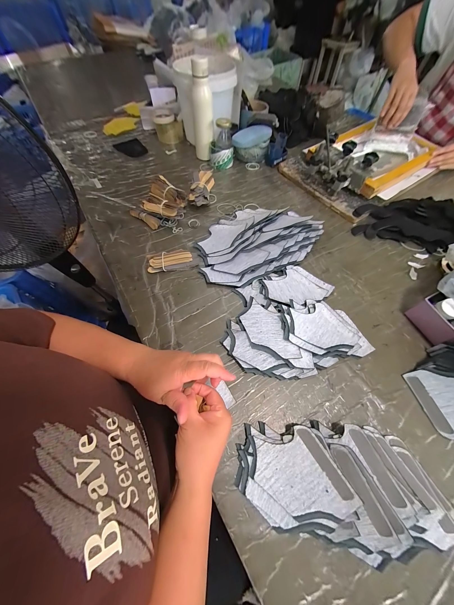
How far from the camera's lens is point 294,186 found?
671 millimetres

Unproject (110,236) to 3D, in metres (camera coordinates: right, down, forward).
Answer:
(-0.308, -0.174, 0.531)

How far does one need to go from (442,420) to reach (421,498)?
0.134 m

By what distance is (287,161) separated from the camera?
0.709 m

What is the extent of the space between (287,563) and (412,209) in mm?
800

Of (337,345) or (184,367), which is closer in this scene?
(184,367)

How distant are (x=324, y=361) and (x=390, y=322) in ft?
0.614

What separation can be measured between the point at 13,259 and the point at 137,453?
1.763 feet

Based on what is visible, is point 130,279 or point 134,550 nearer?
point 134,550

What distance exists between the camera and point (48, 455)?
176 mm

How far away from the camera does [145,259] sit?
49.5 centimetres

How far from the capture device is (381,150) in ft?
2.300

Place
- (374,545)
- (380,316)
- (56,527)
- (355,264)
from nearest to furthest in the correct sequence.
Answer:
(56,527)
(374,545)
(380,316)
(355,264)

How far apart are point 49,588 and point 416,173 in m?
1.075

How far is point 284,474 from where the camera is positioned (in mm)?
289

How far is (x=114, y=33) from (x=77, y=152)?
99.9cm

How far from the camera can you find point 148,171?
69.1cm

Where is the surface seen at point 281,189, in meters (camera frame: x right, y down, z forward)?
(0.182, -0.376, 0.664)

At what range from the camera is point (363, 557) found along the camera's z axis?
253mm

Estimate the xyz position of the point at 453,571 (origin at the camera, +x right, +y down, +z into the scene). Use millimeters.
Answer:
(286, 340, 253)

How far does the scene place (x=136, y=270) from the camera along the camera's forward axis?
48.0 cm

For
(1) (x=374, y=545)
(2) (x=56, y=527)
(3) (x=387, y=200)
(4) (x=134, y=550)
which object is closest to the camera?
(2) (x=56, y=527)

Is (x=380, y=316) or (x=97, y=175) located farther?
(x=97, y=175)
